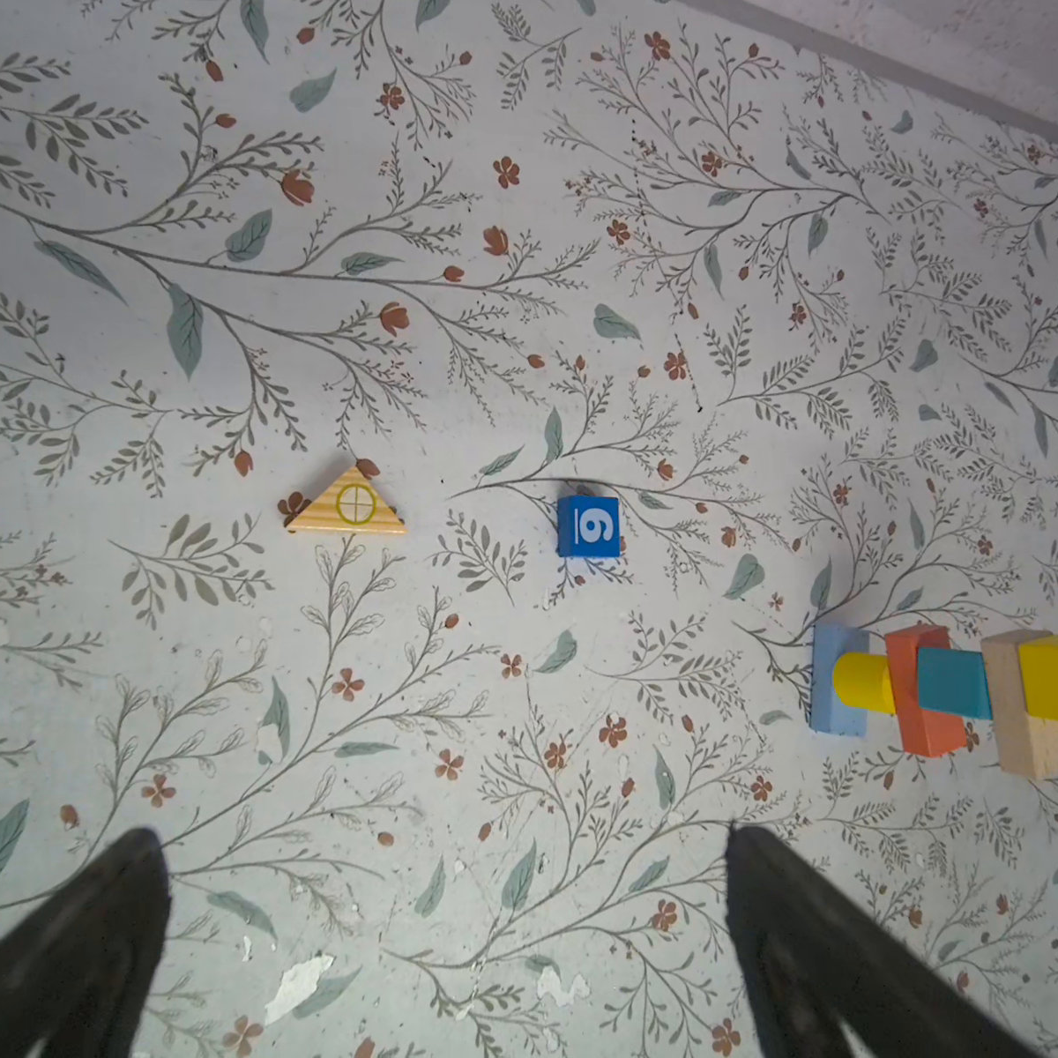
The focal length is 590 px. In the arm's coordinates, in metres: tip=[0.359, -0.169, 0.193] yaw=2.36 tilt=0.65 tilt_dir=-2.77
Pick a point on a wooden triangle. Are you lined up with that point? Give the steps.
Wooden triangle: pixel (345, 505)
Going straight down, the gripper lands at: (325, 693)
Gap right in the picture ≈ 0.006 m
Gap up in the picture ≈ 0.081 m
Picture right, in the arm's axes = (cos(yaw), sin(yaw)) = (cos(2.36), sin(2.36)) = (-0.710, 0.704)
Picture up, in the arm's axes = (-sin(yaw), cos(yaw)) = (-0.704, -0.710)
Move = gap right × picture right + gap up × picture up = 0.006 × (-0.710, 0.704) + 0.081 × (-0.704, -0.710) = (-0.061, -0.053) m
Target = tip + move = (0.359, -0.169) + (-0.061, -0.053) = (0.298, -0.222) m
Length of the move = √((-0.061)² + (-0.053)²) = 0.081 m
Lined up (within 0.02 m)? 0.081 ≥ 0.02, so no
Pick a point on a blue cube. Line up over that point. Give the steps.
Blue cube: pixel (587, 527)
Going straight down, the gripper lands at: (325, 693)
Gap right in the picture ≈ 0.132 m
Gap up in the picture ≈ 0.074 m
Picture right, in the arm's axes = (cos(yaw), sin(yaw)) = (cos(2.36), sin(2.36)) = (-0.710, 0.704)
Picture up, in the arm's axes = (-sin(yaw), cos(yaw)) = (-0.704, -0.710)
Move = gap right × picture right + gap up × picture up = 0.132 × (-0.710, 0.704) + 0.074 × (-0.704, -0.710) = (-0.146, 0.040) m
Target = tip + move = (0.359, -0.169) + (-0.146, 0.040) = (0.213, -0.129) m
Length of the move = √((-0.146)² + 0.040²) = 0.151 m
Already lined up (within 0.02 m)? 0.151 ≥ 0.02, so no
